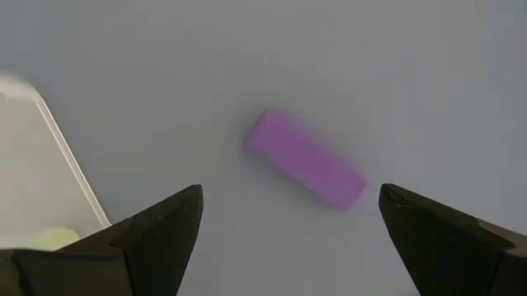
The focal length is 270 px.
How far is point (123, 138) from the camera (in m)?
0.14
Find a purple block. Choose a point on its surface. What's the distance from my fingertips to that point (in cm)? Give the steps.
Where the fingertips would meet: pixel (290, 194), depth ≈ 10.9 cm
Purple block: pixel (305, 160), depth ≈ 15.4 cm
Forward = object depth − fingertip depth = 15.4 − 10.9 = 4.5 cm
Right of the fingertips ≈ 1.3 cm
Down from the fingertips ≈ -1.2 cm
Distance = √(forward² + right² + down²) = √(4.5² + 1.3² + (-1.2)²) = 4.8 cm
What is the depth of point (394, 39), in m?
0.16
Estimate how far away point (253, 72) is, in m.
0.15
